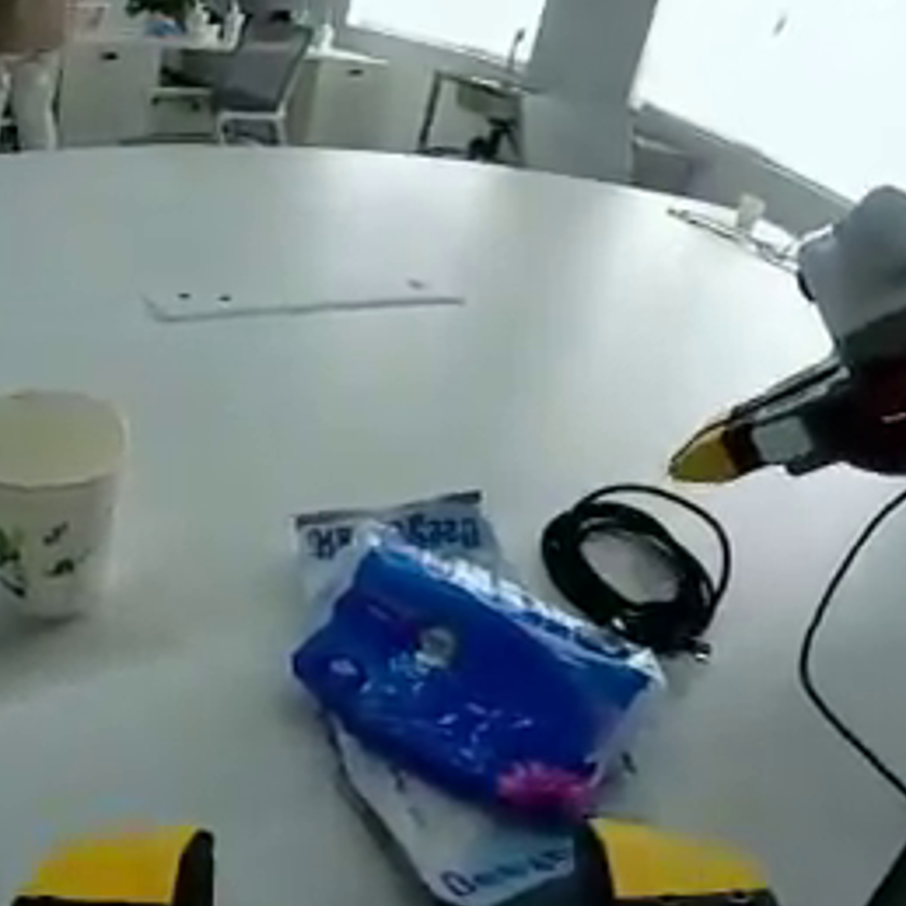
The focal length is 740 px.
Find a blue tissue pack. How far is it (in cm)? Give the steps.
Location: (494, 694)
Opposite edges: (331, 607), (615, 759)
Size in the image = sqrt((615 - 331)^2 + (759 - 607)^2) = 322 px
Actual size ≈ 13.0 cm
Distance from the camera = focal length * actual size / size in the image = 740 * 13.0 / 322 = 29.9 cm
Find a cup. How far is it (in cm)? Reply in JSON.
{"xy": [36, 449], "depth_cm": 29.3}
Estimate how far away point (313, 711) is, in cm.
29.2
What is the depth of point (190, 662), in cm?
29.7
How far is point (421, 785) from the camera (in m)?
0.266
